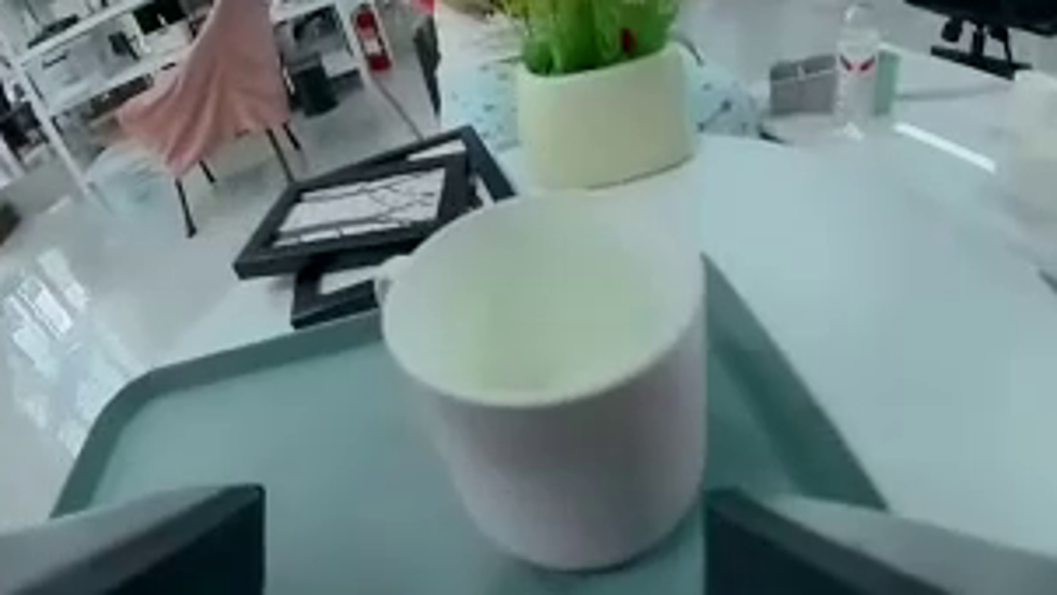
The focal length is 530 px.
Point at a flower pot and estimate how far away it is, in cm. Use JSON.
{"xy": [589, 127], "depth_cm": 32.4}
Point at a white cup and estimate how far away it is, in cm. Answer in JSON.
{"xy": [544, 470], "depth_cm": 11.7}
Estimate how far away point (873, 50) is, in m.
0.619
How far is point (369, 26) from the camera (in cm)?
328.9
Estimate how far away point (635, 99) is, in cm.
31.4
